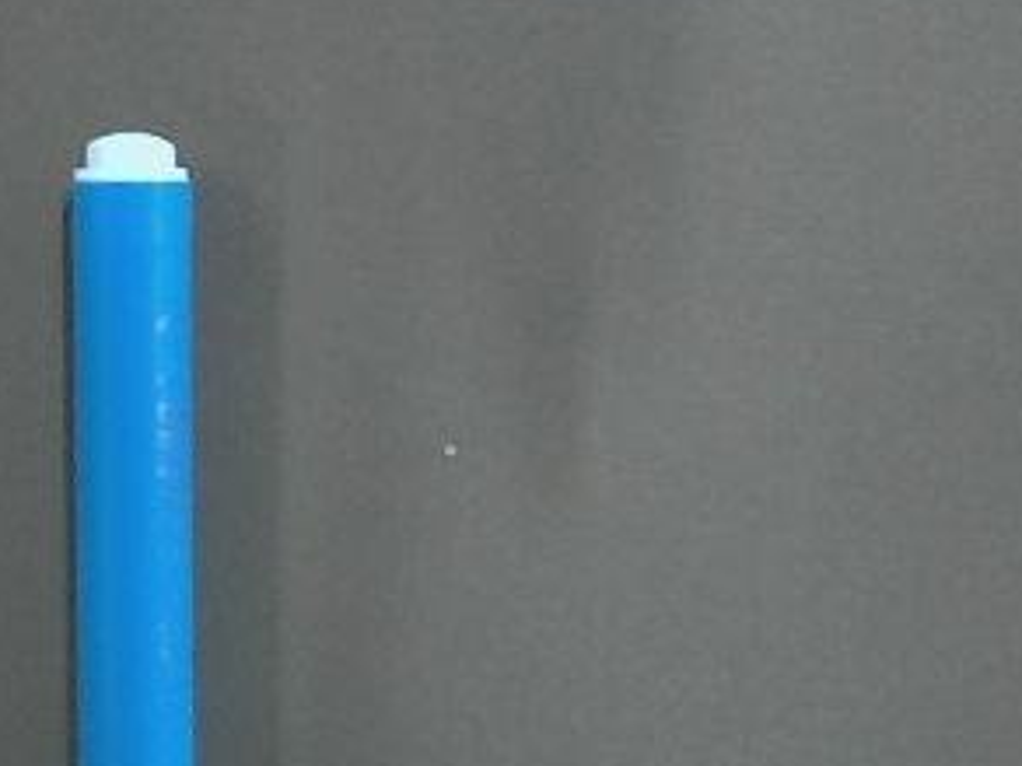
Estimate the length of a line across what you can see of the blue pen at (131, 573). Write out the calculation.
True span ≈ 1.5 cm
Edge pixels: (78, 574), (194, 573)
Apparent span = √((194 − 78)² + (574 − 573)²) = 116 px
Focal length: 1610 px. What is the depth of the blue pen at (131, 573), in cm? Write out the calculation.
Depth = focal length × true span / apparent span = 1610 × 1.5 / 116 = 20.8 cm
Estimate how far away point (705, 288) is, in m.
0.224
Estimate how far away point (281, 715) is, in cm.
22.3
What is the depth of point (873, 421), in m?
0.224
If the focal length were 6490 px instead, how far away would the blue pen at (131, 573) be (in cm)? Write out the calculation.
Depth = focal length × true span / apparent span = 6490 × 1.5 / 116 = 83.9 cm
